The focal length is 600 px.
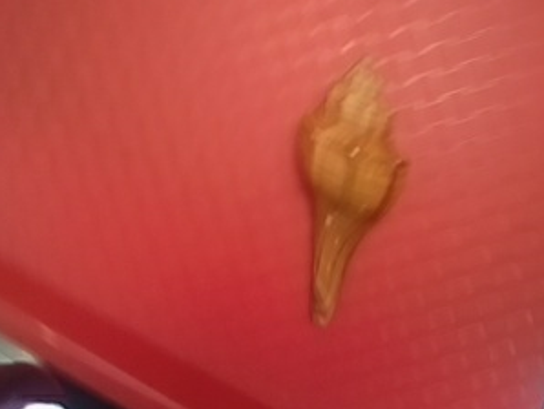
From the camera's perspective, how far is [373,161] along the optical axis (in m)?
0.178

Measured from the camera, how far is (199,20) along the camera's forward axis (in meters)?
0.207

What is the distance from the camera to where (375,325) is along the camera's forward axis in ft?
0.683

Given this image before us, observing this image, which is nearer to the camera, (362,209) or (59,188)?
(362,209)

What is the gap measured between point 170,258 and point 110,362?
0.040 meters

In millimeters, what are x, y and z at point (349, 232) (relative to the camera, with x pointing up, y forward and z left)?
(-9, 191, -25)

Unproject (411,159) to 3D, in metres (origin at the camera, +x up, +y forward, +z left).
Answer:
(0.015, 0.203, -0.047)

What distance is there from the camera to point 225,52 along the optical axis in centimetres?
20.7

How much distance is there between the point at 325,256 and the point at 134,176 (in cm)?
7.3

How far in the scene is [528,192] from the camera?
7.91 inches

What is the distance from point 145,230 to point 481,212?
0.382ft

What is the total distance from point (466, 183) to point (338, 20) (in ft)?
0.231

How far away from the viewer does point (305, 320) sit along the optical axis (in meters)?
0.210

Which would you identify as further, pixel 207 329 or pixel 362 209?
pixel 207 329

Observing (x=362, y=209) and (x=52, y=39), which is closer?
(x=362, y=209)

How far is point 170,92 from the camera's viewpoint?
8.26 inches

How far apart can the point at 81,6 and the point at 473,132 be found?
0.144 meters

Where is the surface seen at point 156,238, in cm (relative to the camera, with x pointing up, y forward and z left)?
(-1.2, 21.3, 4.1)

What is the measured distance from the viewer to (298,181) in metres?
0.208

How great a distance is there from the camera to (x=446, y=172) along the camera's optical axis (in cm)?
20.2

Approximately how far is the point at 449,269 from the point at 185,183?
0.314 ft
